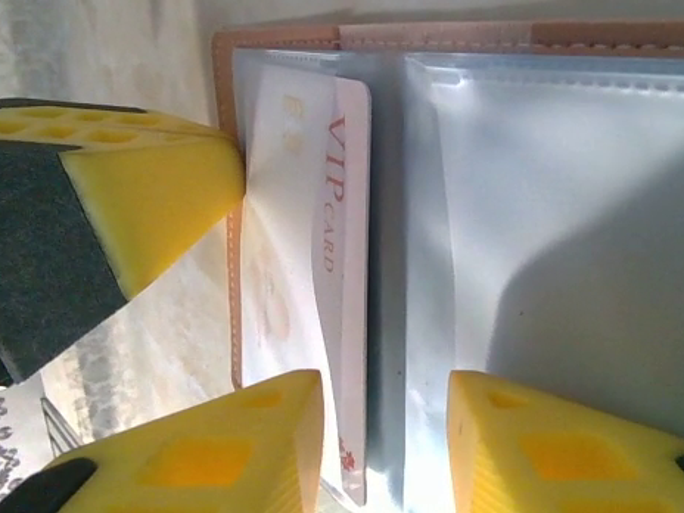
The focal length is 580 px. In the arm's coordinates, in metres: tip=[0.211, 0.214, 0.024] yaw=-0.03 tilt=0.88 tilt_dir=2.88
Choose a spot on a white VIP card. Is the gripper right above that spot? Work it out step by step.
White VIP card: at (304, 236)
Going straight down, the gripper lands at: (457, 365)
Offset right in the picture ≈ -0.043 m
Offset up in the picture ≈ 0.013 m
Picture right, in the arm's axes = (cos(yaw), sin(yaw)) = (cos(-0.03), sin(-0.03)) = (1.000, -0.030)
Picture up, in the arm's axes = (-sin(yaw), cos(yaw)) = (0.030, 1.000)
Move = offset right × picture right + offset up × picture up = -0.043 × (1.000, -0.030) + 0.013 × (0.030, 1.000) = (-0.043, 0.014) m
Goal = tip + move = (0.211, 0.214) + (-0.043, 0.014) = (0.168, 0.228) m
Length of the move = √((-0.043)² + 0.014²) = 0.045 m
Lined up (within 0.02 m)? 0.045 ≥ 0.02, so no
